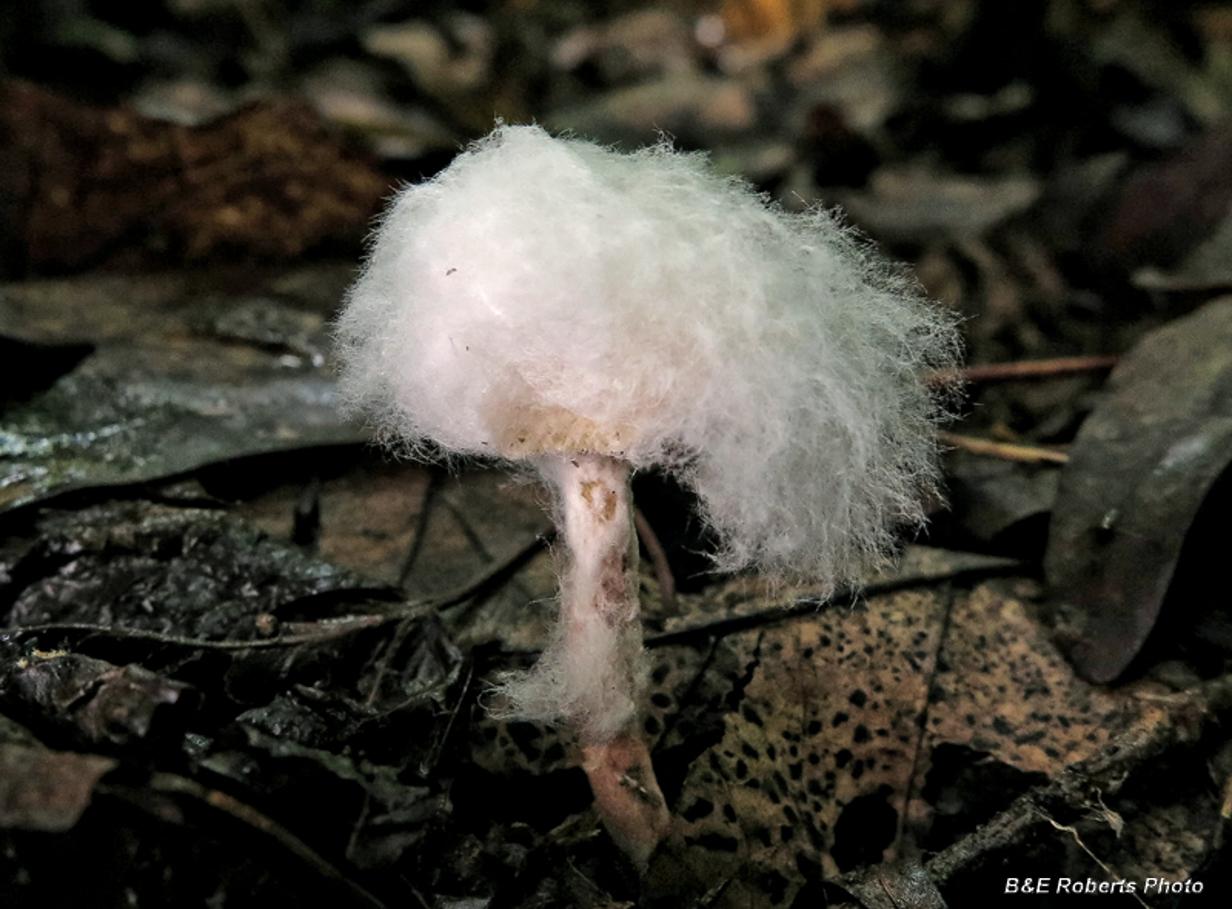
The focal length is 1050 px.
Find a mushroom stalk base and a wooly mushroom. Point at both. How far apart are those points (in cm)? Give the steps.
Mushroom stalk base: at (605, 646), depth ≈ 7.8 cm
Wooly mushroom: at (646, 379), depth ≈ 6.9 cm
Difference across the image ≈ 1.9 cm
Depth difference = 7.8 - 6.9 = 0.9 cm
Total distance = √(difference across the image² + depth difference²) = √(1.9² + 0.9²) = 2.1 cm
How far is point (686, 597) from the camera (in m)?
0.097
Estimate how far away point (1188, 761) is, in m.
0.085
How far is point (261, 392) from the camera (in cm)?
11.5
